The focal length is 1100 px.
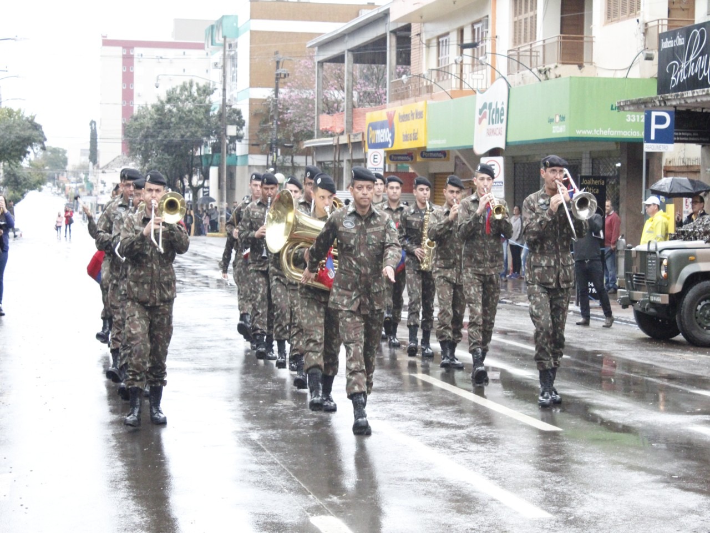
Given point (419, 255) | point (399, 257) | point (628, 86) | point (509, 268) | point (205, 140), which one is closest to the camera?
point (399, 257)

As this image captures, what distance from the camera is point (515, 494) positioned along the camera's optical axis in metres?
6.51

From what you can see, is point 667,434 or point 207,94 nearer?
point 667,434

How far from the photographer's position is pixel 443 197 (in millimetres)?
37312

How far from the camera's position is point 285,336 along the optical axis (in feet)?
36.7

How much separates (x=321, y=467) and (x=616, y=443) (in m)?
2.22

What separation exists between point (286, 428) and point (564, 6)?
72.0ft

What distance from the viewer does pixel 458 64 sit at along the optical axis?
34.2 meters

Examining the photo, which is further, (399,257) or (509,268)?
(509,268)

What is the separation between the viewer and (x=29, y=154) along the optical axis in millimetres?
54469

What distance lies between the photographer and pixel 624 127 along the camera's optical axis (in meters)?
22.8

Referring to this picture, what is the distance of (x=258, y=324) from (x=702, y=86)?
11463mm

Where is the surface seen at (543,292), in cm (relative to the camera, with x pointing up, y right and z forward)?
(-22, 160, 928)

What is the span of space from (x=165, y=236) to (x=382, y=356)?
4376 mm

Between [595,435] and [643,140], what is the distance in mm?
15510

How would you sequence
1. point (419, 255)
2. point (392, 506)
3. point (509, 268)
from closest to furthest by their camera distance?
point (392, 506) → point (419, 255) → point (509, 268)

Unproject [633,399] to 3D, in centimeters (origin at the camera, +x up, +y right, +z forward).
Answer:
(-119, 250, 982)

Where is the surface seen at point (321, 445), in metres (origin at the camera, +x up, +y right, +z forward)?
(-1.27, -0.24, 7.80)

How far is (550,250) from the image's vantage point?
30.3ft

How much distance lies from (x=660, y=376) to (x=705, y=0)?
14.1 meters

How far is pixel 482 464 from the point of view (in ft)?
23.8

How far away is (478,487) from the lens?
21.9ft

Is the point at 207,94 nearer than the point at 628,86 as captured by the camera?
No
